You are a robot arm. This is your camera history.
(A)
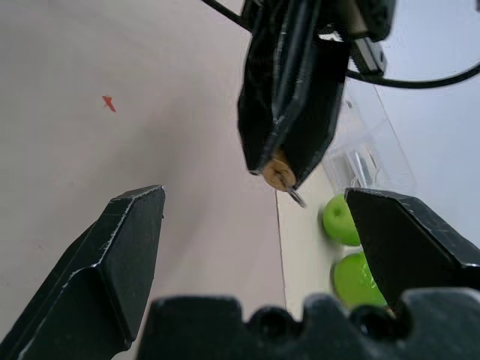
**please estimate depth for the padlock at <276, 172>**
110 mm

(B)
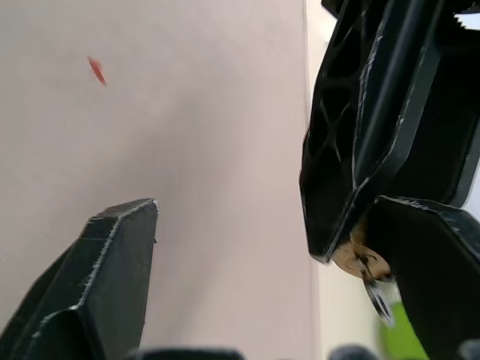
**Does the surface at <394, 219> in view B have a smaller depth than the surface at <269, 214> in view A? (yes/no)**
yes

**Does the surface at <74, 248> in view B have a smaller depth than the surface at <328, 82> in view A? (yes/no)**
yes

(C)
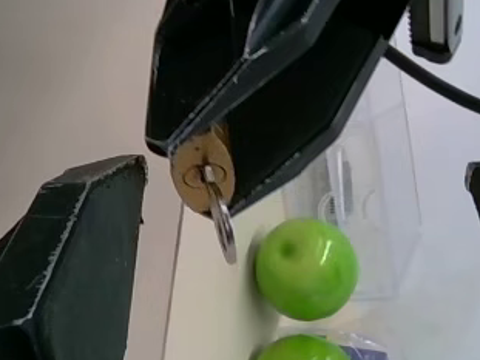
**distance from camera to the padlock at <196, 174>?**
103 mm

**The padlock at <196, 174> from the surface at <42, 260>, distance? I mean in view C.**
39 mm

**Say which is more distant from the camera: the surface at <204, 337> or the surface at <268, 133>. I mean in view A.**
the surface at <268, 133>

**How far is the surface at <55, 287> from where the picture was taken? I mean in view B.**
61 mm

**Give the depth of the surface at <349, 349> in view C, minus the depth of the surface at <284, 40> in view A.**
336 mm

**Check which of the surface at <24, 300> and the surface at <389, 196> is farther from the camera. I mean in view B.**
the surface at <389, 196>

